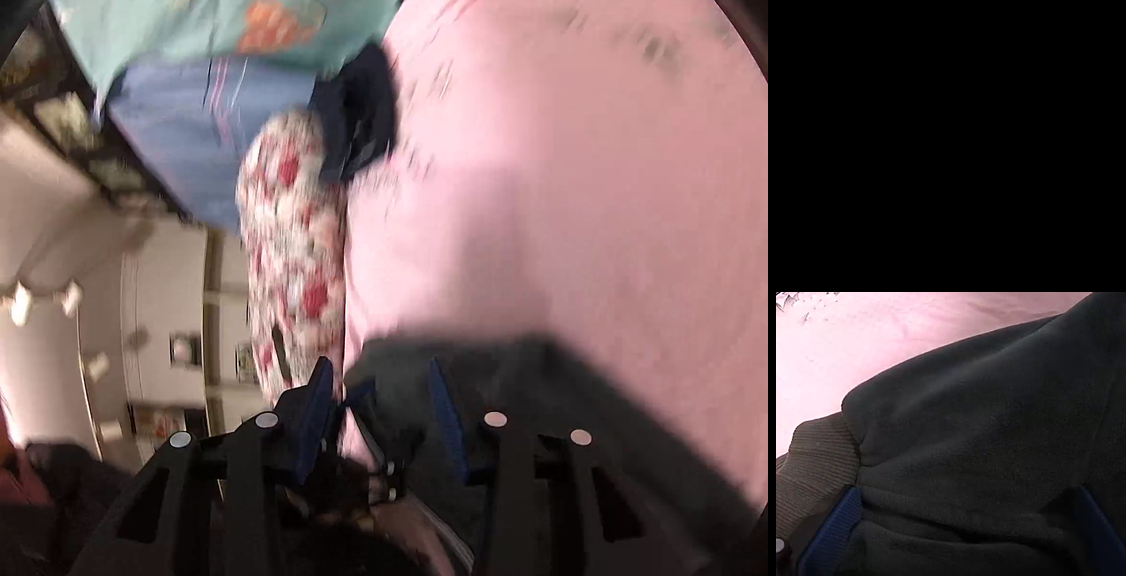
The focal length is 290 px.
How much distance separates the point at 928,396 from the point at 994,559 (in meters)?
0.073

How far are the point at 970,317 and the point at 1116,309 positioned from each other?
110mm

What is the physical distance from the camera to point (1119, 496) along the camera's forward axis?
0.333ft

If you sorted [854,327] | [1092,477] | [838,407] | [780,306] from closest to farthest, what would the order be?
[1092,477]
[838,407]
[854,327]
[780,306]

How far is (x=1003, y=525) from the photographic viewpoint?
0.104m

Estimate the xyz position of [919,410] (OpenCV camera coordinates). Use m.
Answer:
(-0.014, -0.010, 0.123)

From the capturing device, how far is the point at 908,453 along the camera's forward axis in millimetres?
119

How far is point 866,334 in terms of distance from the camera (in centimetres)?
21.7

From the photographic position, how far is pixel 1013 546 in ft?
0.333

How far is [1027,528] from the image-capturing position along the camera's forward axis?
10.3 cm

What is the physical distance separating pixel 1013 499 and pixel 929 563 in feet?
0.135

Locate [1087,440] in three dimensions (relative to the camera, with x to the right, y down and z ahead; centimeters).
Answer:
(5.6, 0.4, 11.0)

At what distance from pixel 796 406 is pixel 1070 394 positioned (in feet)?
0.634

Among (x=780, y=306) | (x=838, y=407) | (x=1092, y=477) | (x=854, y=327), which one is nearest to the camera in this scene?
(x=1092, y=477)

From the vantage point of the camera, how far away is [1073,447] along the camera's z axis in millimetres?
110

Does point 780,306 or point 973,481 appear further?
point 780,306

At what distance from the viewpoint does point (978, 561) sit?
10.0 centimetres

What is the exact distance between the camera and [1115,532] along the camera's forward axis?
0.242ft

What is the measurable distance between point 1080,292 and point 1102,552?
0.197m

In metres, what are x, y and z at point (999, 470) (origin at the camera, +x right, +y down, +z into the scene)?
(0.019, 0.014, 0.111)

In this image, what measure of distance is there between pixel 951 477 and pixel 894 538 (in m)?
0.034

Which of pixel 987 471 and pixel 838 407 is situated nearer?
pixel 987 471
